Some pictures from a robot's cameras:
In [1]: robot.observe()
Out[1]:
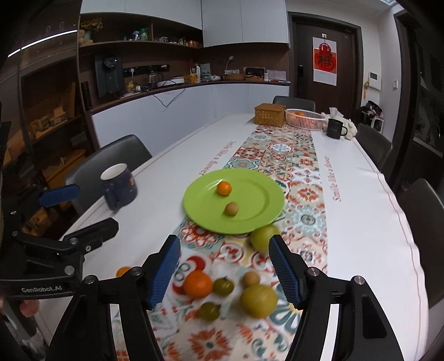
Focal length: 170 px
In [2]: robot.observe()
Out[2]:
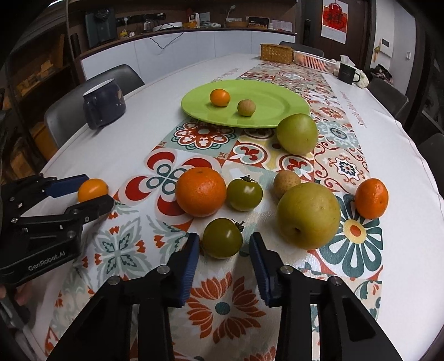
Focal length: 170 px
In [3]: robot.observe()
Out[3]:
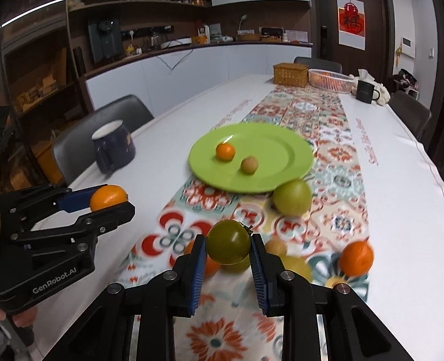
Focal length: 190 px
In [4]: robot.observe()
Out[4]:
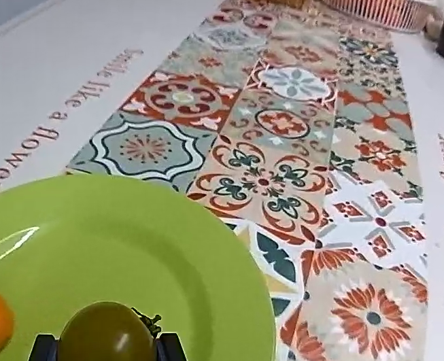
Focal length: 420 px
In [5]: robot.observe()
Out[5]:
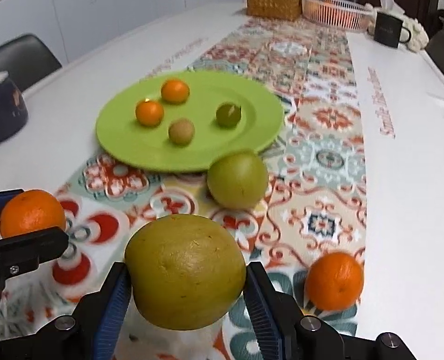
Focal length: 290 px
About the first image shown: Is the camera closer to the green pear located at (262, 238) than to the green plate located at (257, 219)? yes
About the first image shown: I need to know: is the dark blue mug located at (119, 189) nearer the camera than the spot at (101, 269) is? no
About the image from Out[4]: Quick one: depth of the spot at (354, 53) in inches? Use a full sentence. Relative to the camera, the spot at (354, 53) sits at a depth of 22.5 inches.
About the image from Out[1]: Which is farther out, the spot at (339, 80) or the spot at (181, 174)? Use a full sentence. Between the spot at (339, 80) and the spot at (181, 174), the one lying at greater depth is the spot at (339, 80).
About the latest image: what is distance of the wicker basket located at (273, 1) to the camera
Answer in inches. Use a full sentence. The distance between the lens and the wicker basket located at (273, 1) is 29.6 inches.
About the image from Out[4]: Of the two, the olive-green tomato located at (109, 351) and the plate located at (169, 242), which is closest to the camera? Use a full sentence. Comparing how far the olive-green tomato located at (109, 351) and the plate located at (169, 242) are from the camera, the nearer is the olive-green tomato.
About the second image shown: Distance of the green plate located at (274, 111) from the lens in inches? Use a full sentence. From the lens, the green plate located at (274, 111) is about 10.0 inches away.
